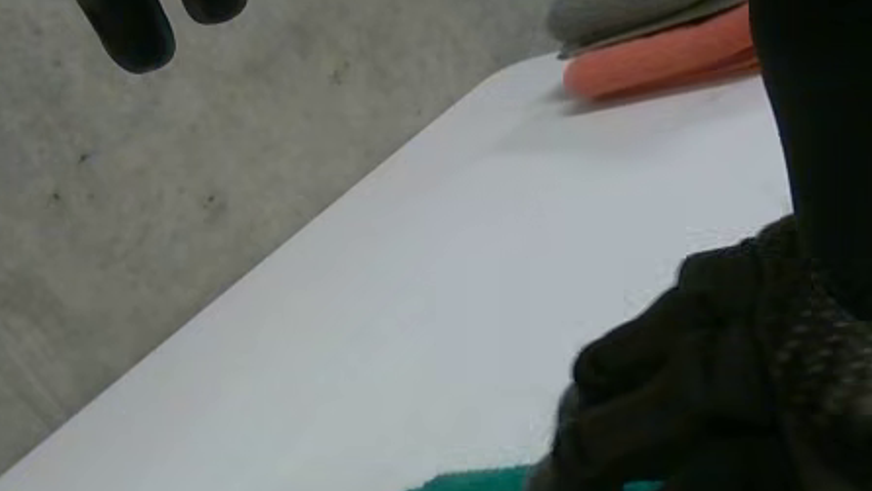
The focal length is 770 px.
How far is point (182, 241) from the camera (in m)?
0.693
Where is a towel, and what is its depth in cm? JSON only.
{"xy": [706, 51], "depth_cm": 57.0}
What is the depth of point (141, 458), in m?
0.488
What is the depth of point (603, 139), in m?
0.597
